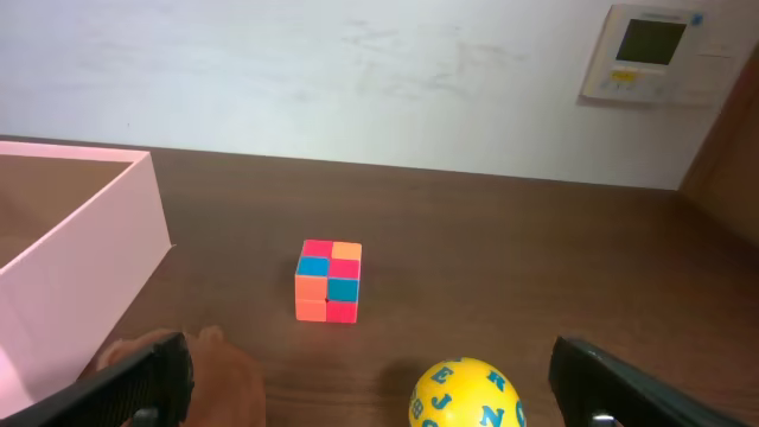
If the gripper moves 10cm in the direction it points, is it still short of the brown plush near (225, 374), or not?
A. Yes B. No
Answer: A. Yes
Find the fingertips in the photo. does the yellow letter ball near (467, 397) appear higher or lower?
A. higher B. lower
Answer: B. lower
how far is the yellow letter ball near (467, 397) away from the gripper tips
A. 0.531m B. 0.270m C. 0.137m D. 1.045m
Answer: C. 0.137m
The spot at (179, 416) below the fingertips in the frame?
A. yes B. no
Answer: A. yes
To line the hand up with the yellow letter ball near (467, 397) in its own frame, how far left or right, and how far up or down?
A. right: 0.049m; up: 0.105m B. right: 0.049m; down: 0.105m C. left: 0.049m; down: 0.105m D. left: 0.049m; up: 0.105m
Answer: B. right: 0.049m; down: 0.105m
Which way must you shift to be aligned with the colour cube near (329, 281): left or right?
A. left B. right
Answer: A. left
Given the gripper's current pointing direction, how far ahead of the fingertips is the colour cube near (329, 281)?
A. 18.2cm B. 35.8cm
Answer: A. 18.2cm
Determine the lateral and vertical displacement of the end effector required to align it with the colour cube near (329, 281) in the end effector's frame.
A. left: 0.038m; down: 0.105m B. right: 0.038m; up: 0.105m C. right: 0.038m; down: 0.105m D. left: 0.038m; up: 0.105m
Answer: A. left: 0.038m; down: 0.105m
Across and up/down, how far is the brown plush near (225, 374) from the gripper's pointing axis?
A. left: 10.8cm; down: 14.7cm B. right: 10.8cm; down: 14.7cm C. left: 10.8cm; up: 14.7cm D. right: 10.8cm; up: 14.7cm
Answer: A. left: 10.8cm; down: 14.7cm
